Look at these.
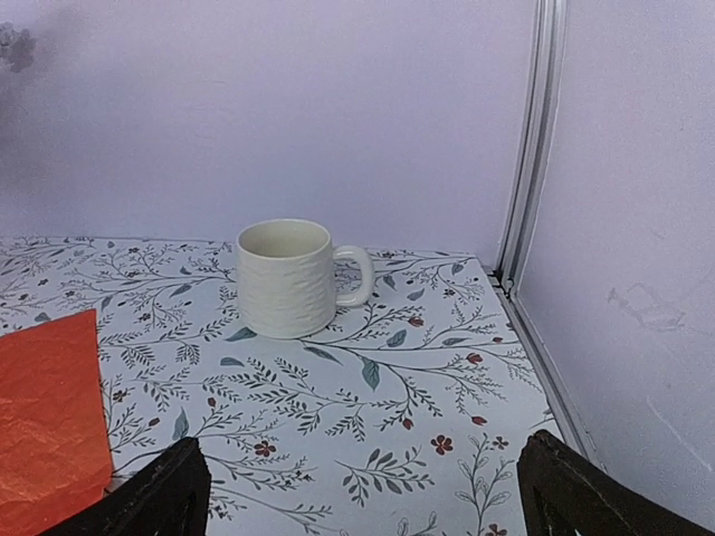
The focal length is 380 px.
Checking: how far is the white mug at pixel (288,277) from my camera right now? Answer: Approximately 12.5 in
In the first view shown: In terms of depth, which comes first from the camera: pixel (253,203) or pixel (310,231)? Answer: Pixel (310,231)
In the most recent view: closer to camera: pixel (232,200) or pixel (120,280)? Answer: Pixel (120,280)
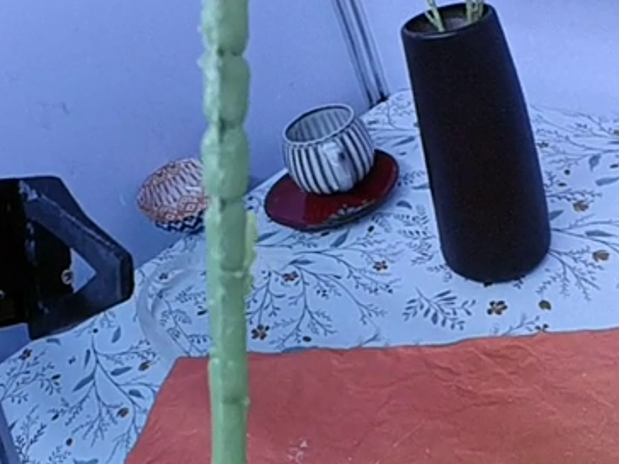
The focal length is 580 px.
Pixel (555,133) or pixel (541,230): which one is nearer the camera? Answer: Pixel (541,230)
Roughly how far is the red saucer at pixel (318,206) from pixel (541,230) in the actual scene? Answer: Approximately 10.1 in
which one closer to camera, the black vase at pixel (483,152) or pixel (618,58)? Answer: The black vase at pixel (483,152)
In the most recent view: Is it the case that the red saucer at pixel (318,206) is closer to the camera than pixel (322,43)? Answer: Yes
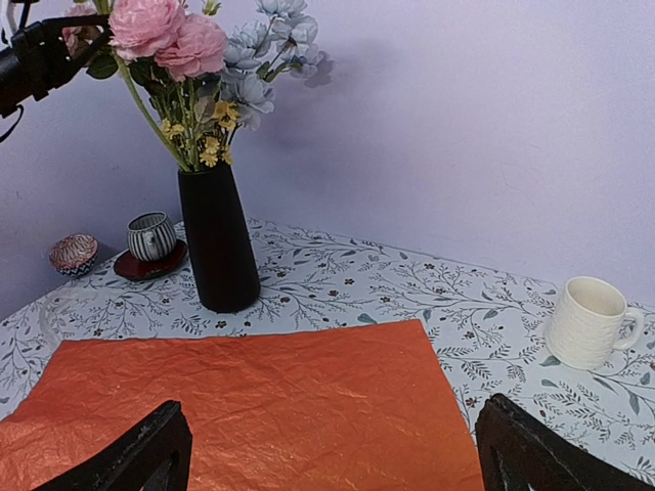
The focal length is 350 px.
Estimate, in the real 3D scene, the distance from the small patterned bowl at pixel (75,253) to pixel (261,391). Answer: Approximately 21.8 in
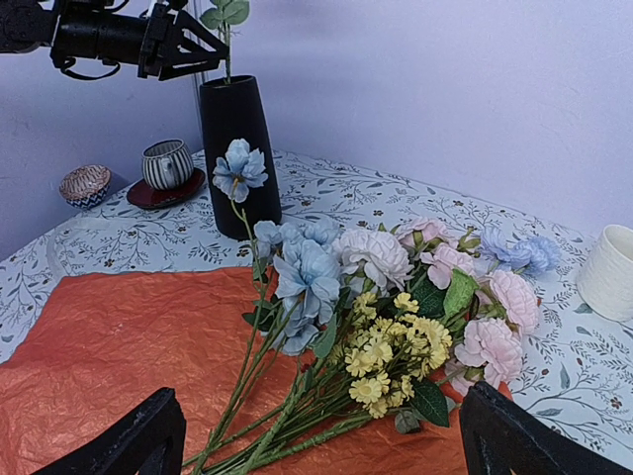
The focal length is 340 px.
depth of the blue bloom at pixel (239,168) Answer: Approximately 14.4 in
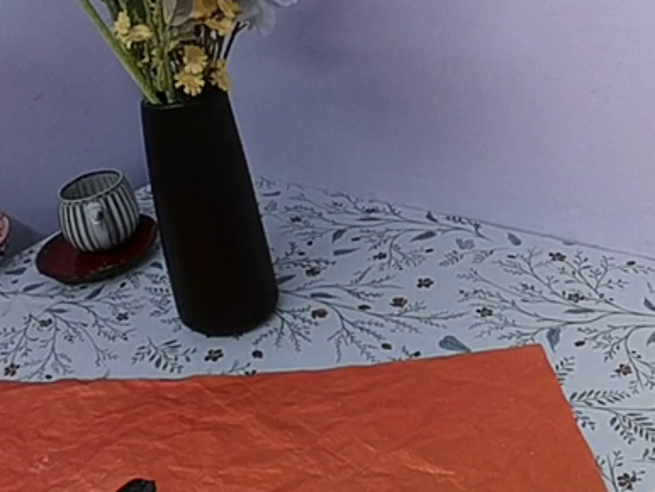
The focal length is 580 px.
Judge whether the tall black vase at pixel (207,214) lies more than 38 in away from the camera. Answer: No
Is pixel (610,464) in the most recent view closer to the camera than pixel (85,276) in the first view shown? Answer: Yes
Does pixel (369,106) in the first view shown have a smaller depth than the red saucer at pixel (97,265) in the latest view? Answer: Yes
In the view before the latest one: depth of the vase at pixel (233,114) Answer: Approximately 14.5 in
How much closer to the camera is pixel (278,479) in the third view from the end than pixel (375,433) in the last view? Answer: 5.1 in
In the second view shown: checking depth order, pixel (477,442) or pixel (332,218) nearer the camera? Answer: Pixel (477,442)
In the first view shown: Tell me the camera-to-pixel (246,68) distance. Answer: Approximately 16.3 in
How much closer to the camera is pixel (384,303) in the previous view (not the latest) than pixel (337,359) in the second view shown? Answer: 6.4 in
